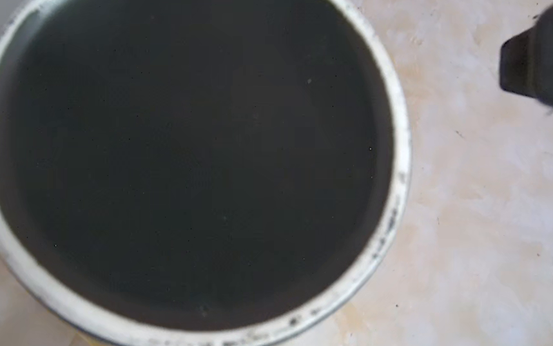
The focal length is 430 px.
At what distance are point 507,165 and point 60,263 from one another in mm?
318

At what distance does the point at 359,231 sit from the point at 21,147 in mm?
61

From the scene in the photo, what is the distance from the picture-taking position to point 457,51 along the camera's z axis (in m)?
0.358

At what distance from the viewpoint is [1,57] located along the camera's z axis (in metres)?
0.077

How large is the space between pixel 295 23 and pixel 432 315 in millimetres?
222

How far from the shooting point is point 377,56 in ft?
0.300

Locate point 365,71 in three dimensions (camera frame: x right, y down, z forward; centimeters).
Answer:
(1.6, -1.8, 9.0)

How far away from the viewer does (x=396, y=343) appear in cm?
25.4

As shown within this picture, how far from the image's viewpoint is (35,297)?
0.061 meters

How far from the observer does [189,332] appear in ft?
0.208

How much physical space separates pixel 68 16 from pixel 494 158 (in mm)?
303

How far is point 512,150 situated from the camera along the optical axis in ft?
1.072

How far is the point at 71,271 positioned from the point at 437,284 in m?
0.252

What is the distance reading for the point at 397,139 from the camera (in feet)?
0.276

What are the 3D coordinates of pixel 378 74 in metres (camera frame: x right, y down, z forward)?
(0.019, -0.017, 0.090)

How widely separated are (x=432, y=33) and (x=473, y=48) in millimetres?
32

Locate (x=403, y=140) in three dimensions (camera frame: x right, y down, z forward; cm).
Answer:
(2.2, -0.5, 8.4)

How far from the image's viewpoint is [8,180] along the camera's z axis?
0.068m
